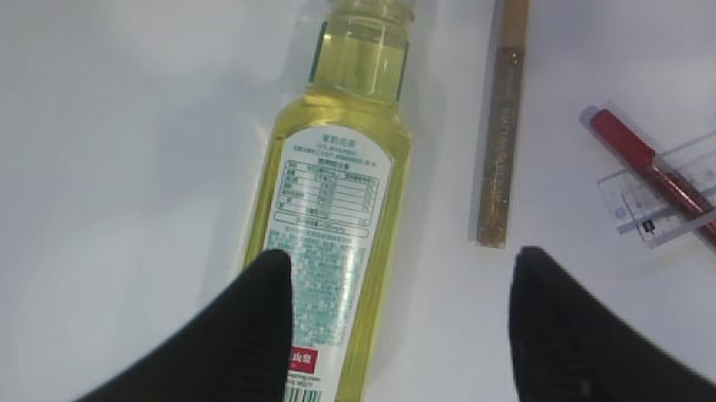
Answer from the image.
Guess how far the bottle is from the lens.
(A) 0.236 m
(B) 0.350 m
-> A
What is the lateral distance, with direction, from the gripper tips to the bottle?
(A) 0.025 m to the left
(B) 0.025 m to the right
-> A
